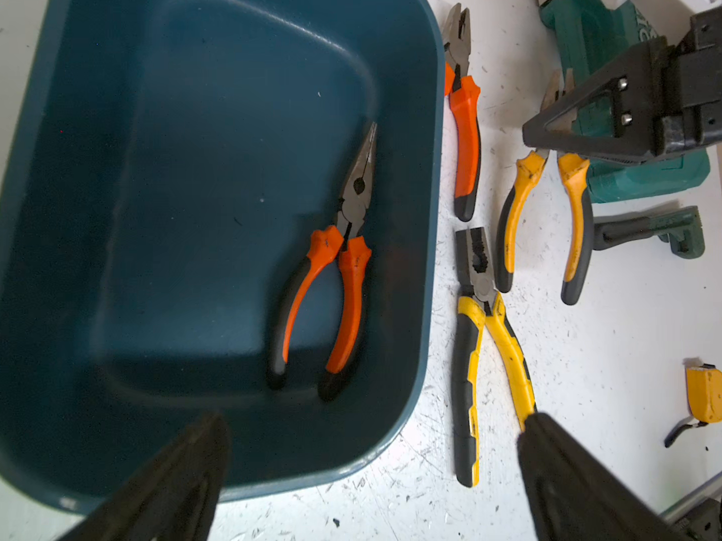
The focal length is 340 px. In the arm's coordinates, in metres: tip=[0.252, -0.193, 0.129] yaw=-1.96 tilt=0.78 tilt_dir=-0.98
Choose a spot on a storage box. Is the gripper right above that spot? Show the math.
Storage box: pixel (68, 149)
Where the gripper would land: (286, 364)
Gap right in the image ≈ -0.091 m
Gap up in the image ≈ 0.086 m
Image right, in the arm's axes = (cos(yaw), sin(yaw)) = (cos(-1.96), sin(-1.96)) = (-0.379, -0.925)
Image up, in the arm's axes = (-sin(yaw), cos(yaw)) = (0.925, -0.379)
Move = gap right * image right + gap up * image up = -0.091 * (-0.379, -0.925) + 0.086 * (0.925, -0.379) = (0.114, 0.052) m
Target = tip + move = (0.252, -0.193) + (0.114, 0.052) = (0.366, -0.141) m
Length of the move = sqrt(0.114^2 + 0.052^2) = 0.125 m
Lined up (within 0.02 m)? 0.125 >= 0.02, so no
